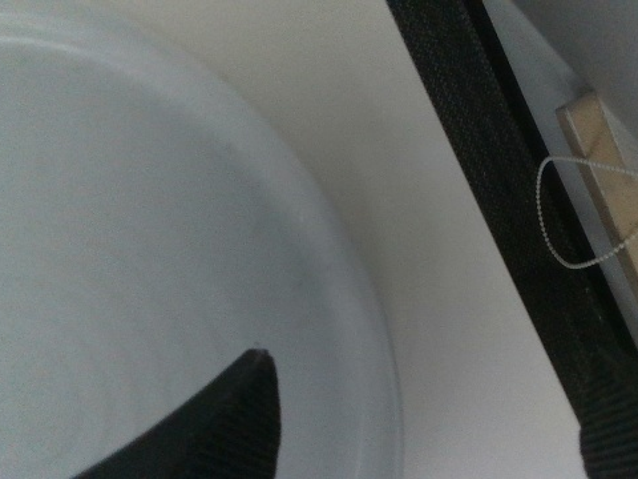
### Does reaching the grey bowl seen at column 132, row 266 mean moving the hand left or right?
left

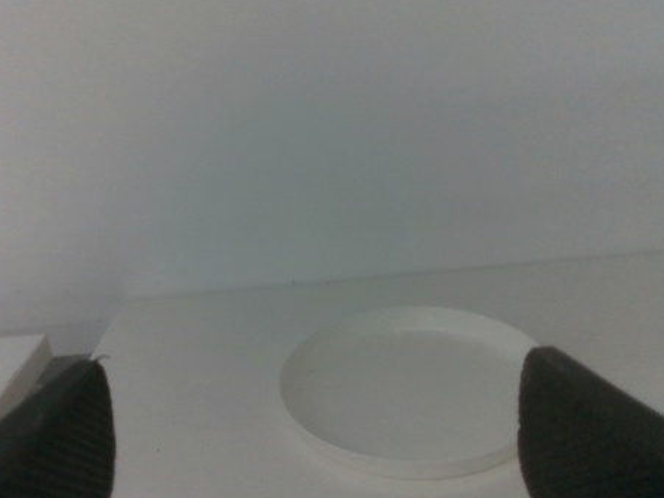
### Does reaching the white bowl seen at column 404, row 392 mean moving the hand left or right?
right

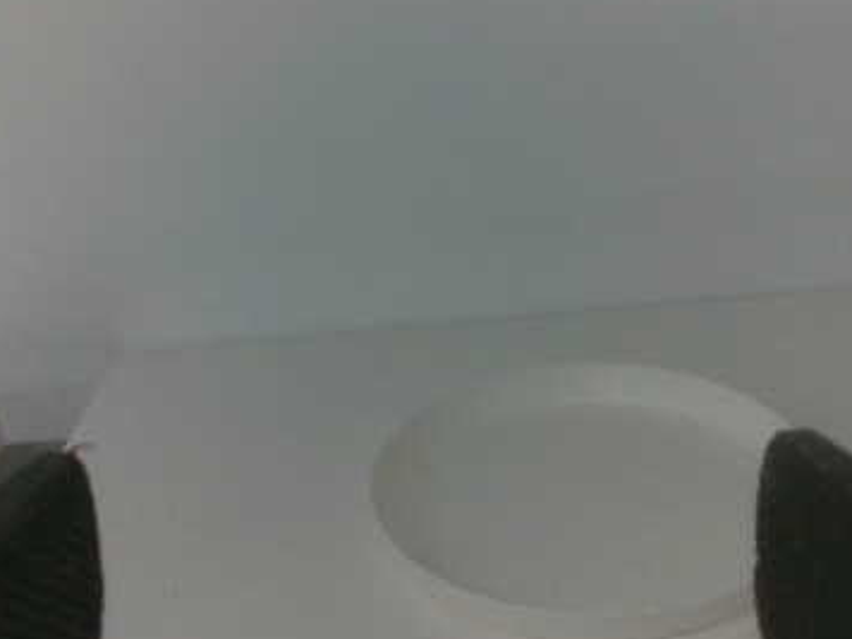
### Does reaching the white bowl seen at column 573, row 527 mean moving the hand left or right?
right

